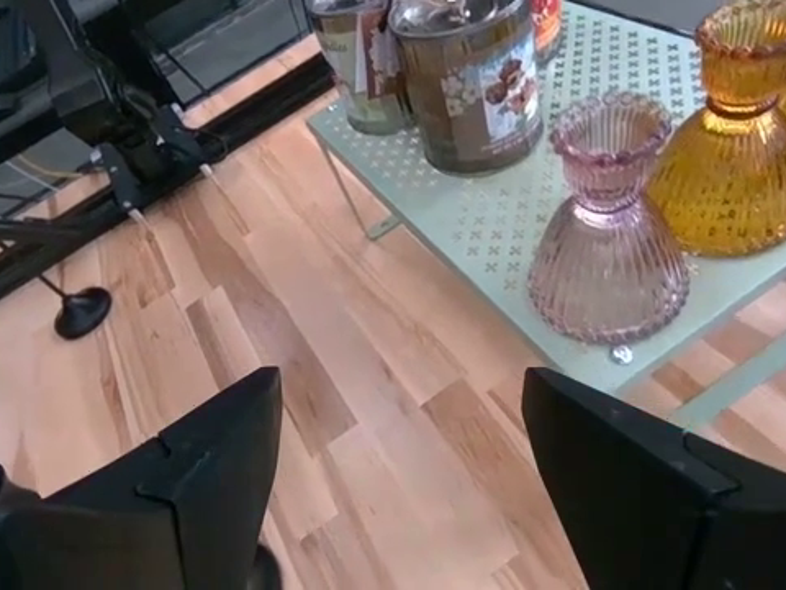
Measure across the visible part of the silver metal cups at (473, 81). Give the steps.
Physical size: about 7.1 cm
Endpoints: (408, 89), (537, 75)
Size in pixels = sqrt((537 - 408)^2 + (89 - 75)^2) = 130 px
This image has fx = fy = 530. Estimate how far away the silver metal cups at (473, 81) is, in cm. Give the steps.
Depth = focal length * physical size / size in pixels = 530 * 7.1 / 130 = 28.9 cm
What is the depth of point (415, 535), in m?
0.34
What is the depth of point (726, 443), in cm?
31.1
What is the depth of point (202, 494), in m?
0.06
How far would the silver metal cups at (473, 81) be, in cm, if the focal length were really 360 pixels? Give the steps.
Depth = focal length * physical size / size in pixels = 360 * 7.1 / 130 = 19.7 cm
